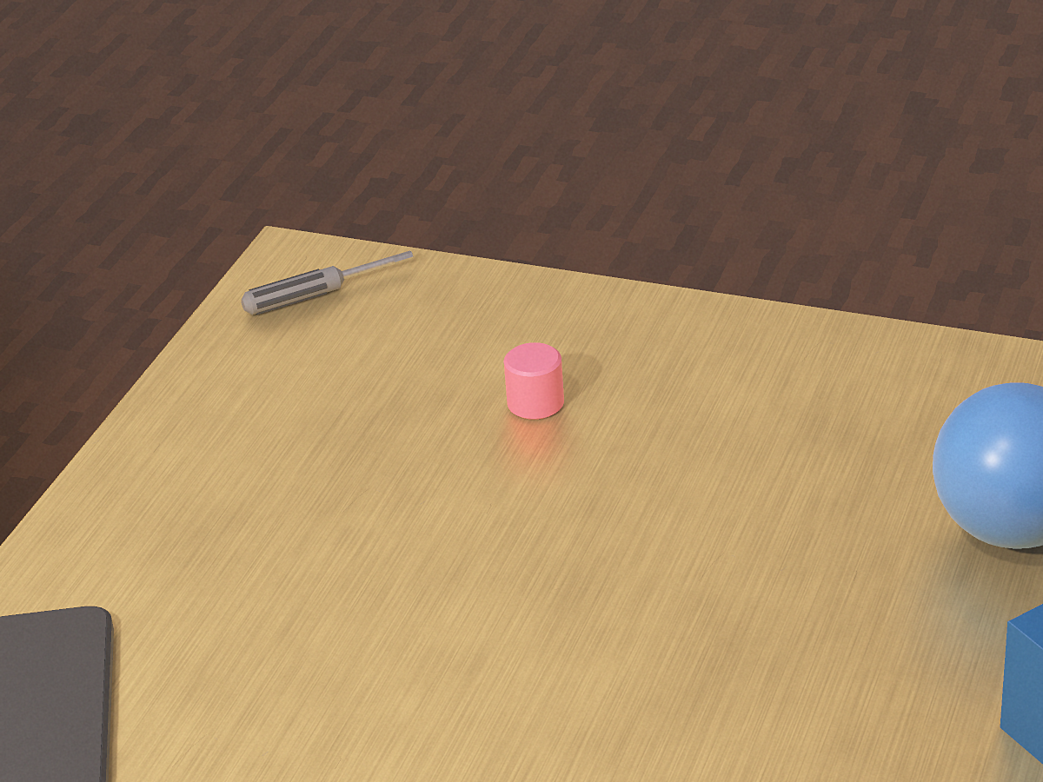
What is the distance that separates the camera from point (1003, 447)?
37.35 inches

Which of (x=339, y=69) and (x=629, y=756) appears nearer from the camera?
(x=629, y=756)

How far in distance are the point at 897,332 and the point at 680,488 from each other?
0.15 meters

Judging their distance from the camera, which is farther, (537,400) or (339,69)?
(339,69)

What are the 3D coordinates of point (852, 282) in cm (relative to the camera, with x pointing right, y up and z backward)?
(32.7, 10.7, -241.1)

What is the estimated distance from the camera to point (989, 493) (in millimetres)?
952

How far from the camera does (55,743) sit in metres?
0.92

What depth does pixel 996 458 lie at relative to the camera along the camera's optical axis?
3.114 feet

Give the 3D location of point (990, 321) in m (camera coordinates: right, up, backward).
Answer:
(0.451, 0.067, -2.342)

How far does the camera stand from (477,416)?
1086 mm

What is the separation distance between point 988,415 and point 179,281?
1628mm

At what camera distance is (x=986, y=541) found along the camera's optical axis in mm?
975

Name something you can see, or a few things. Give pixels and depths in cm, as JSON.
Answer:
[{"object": "screwdriver", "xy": [308, 285], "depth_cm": 116.4}, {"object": "ball", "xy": [994, 465], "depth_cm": 94.9}]

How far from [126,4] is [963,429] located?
2212 mm

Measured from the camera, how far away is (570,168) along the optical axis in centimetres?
262.4

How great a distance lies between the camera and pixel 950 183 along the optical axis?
2.55 m

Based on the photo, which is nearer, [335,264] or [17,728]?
[17,728]

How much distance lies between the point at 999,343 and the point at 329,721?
37.0 centimetres
